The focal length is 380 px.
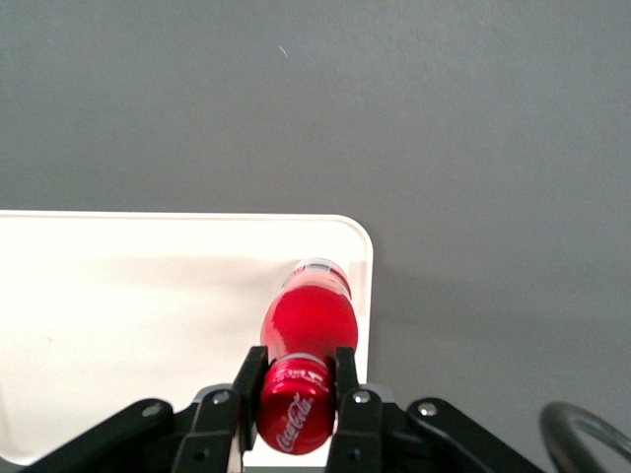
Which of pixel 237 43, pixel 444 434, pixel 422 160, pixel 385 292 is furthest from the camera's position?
pixel 385 292

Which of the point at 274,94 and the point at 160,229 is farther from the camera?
the point at 160,229

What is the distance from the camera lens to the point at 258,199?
0.33 meters

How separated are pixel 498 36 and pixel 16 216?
435mm

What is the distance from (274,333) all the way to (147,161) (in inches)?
8.88

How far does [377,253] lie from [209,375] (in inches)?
7.90

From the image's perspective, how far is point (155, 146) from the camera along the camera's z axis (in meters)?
0.32

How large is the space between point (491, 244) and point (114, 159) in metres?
0.34

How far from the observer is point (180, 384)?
36.9cm

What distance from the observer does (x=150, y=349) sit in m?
0.36

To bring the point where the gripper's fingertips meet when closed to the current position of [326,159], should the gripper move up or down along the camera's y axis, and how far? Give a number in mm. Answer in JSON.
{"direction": "up", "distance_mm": 120}

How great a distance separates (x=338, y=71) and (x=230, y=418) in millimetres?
279

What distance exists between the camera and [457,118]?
1.047 feet

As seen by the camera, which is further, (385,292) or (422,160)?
(385,292)

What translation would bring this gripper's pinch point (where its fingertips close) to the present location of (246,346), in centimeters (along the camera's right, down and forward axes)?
(-6.0, 5.1, 20.6)

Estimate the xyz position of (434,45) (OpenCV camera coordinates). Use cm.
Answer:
(9.2, -15.5, 30.5)

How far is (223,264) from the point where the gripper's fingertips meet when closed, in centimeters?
20.5

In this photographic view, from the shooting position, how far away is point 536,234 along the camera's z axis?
0.34 m

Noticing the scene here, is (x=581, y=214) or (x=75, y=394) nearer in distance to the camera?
(x=581, y=214)

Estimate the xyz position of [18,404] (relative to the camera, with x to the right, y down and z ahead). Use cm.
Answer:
(-29.8, 16.6, 37.2)

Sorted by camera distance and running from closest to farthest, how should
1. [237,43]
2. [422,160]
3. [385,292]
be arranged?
[237,43] < [422,160] < [385,292]

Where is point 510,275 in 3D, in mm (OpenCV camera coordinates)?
(178, 36, 354)

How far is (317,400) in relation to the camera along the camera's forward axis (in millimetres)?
124

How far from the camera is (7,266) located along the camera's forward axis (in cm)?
33.9

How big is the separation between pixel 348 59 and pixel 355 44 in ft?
0.04

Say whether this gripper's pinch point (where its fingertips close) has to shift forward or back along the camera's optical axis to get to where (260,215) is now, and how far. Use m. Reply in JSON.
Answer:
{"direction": "forward", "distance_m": 0.178}

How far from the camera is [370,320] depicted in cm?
36.1
